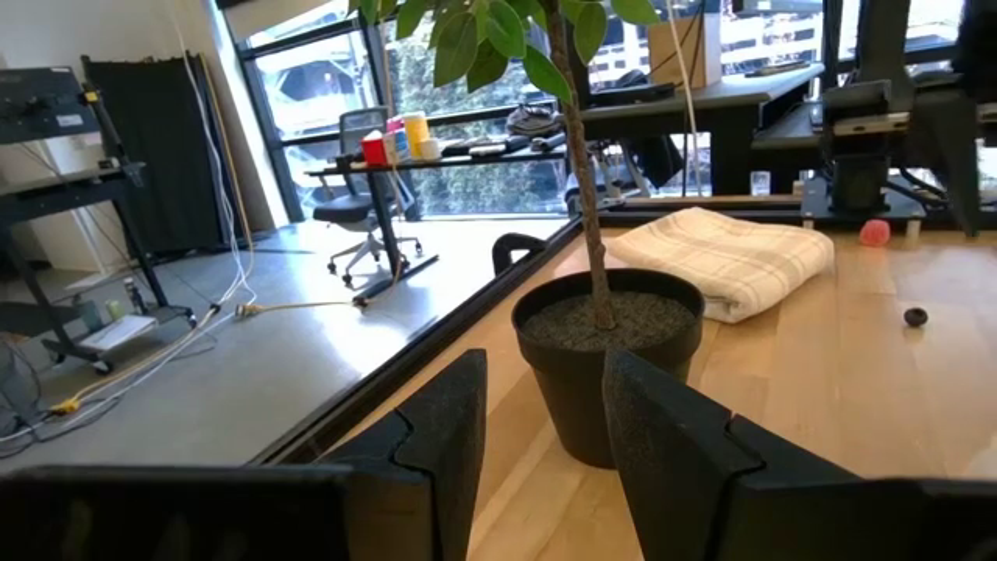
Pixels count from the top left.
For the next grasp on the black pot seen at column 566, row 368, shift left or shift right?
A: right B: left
A
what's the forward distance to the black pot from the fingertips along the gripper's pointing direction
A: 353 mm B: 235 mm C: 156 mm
C
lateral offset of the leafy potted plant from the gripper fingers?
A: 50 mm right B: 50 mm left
A
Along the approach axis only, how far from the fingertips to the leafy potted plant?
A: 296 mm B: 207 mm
B
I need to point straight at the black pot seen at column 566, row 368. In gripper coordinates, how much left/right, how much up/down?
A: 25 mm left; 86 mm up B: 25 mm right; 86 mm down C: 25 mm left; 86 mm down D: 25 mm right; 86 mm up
B
